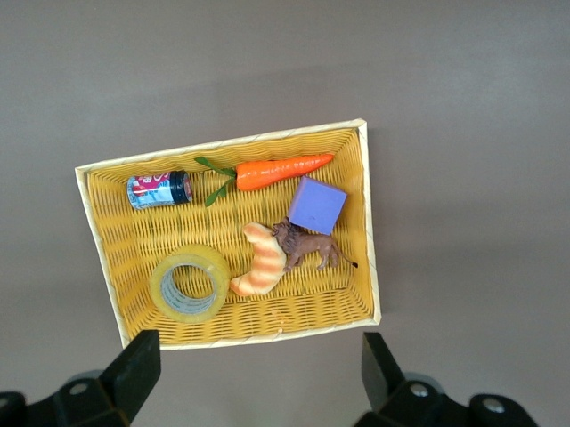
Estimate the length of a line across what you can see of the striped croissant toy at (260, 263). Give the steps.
Physical size ≈ 10.4 cm
Edge pixels: (253, 295), (268, 229)
Apparent size = √((268 - 253)² + (295 - 229)²) = 68 px
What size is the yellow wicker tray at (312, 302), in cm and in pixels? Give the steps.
Physical size ≈ 38.4 cm
Edge pixels: (101, 265), (370, 220)
Apparent size = √((370 - 101)² + (265 - 220)²) = 273 px
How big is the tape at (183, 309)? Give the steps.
Physical size ≈ 12.1 cm
Edge pixels: (163, 313), (221, 255)
Apparent size = √((221 - 163)² + (313 - 255)²) = 82 px
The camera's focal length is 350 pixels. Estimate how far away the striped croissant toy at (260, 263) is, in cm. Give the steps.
Distance = focal length × physical size / apparent size = 350 × 10.4 / 68 = 53.5 cm
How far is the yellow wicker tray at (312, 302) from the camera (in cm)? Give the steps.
Distance = focal length × physical size / apparent size = 350 × 38.4 / 273 = 49.2 cm
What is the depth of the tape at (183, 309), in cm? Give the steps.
Distance = focal length × physical size / apparent size = 350 × 12.1 / 82 = 51.6 cm
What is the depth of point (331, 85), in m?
0.495
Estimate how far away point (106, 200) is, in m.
0.492
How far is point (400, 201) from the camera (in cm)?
52.7
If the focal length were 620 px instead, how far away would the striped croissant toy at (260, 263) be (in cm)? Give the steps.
Distance = focal length × physical size / apparent size = 620 × 10.4 / 68 = 94.8 cm
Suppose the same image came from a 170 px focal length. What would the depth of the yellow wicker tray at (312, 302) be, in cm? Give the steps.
Distance = focal length × physical size / apparent size = 170 × 38.4 / 273 = 23.9 cm
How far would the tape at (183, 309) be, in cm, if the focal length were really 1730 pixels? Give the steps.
Distance = focal length × physical size / apparent size = 1730 × 12.1 / 82 = 255.3 cm
